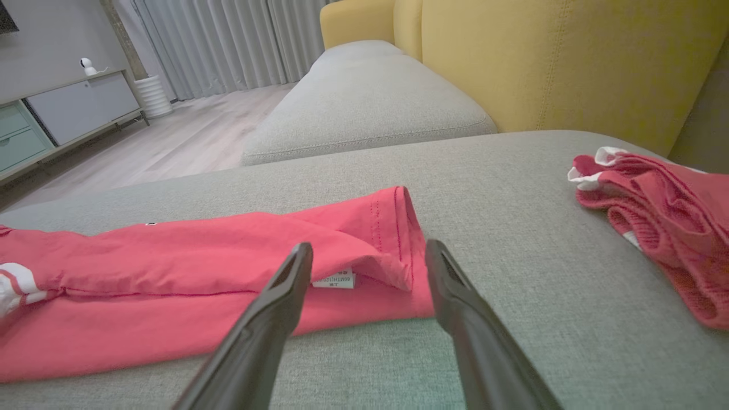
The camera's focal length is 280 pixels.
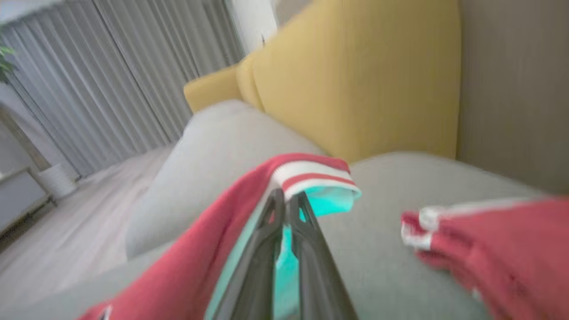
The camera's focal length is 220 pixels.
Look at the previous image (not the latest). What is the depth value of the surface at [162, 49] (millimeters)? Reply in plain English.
Along the camera's viewing axis, the surface at [162, 49] is 3106 mm out.

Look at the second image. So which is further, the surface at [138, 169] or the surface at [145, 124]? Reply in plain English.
Of the surface at [138, 169] and the surface at [145, 124], the one with the larger depth is the surface at [145, 124].

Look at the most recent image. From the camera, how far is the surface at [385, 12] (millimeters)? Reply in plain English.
The image puts the surface at [385, 12] at a depth of 377 mm.

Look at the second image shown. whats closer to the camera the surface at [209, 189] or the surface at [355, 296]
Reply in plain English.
Of the two, the surface at [209, 189] and the surface at [355, 296], the one nearest the camera is the surface at [355, 296].

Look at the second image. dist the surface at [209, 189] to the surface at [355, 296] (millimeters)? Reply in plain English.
The 3D distance between the surface at [209, 189] and the surface at [355, 296] comes to 432 mm.

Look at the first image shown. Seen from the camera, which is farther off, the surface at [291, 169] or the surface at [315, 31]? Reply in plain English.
Of the surface at [291, 169] and the surface at [315, 31], the one farther from the camera is the surface at [315, 31].

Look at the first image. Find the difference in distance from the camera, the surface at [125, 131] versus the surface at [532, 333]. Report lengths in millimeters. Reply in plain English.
The surface at [125, 131] is farther from the camera than the surface at [532, 333] by 2378 mm.

